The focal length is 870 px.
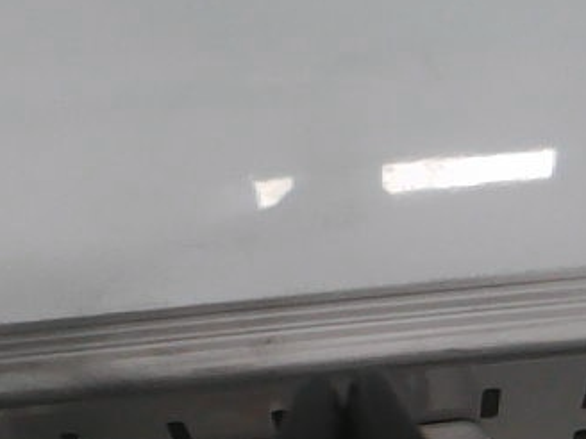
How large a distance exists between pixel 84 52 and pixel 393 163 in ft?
0.249

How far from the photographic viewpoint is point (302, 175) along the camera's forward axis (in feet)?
0.671

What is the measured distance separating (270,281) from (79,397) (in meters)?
0.053

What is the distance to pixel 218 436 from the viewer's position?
342 mm

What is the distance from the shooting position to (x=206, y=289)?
0.686 ft

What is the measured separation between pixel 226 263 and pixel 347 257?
29 millimetres

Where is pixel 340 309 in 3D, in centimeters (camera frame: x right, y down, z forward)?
(1.1, 2.1, 20.7)

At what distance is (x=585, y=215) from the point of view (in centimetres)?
20.0

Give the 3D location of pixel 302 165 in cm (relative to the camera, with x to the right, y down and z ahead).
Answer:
(0.2, -1.3, 20.4)

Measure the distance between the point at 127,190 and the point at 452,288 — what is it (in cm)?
8.0

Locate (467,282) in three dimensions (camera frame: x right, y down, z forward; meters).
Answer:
(0.041, 0.015, 0.204)

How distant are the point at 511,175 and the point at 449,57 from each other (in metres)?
0.031

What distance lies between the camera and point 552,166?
0.655 ft

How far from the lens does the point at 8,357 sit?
0.697 ft

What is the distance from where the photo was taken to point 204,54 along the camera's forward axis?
0.666 ft

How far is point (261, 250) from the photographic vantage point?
0.680 ft

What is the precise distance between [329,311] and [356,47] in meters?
0.062

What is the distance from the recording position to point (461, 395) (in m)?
0.322
